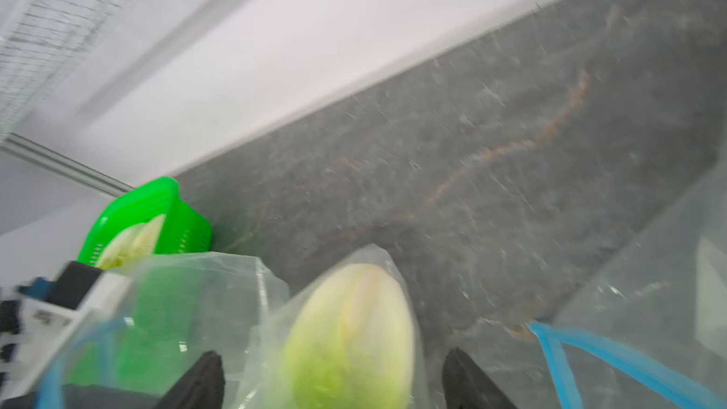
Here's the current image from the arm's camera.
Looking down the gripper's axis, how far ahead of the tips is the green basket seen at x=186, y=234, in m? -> ~0.318m
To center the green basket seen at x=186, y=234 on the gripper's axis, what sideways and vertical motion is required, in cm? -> left by 21.2cm and down by 16.5cm
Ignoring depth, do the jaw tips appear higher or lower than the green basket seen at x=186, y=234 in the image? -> lower
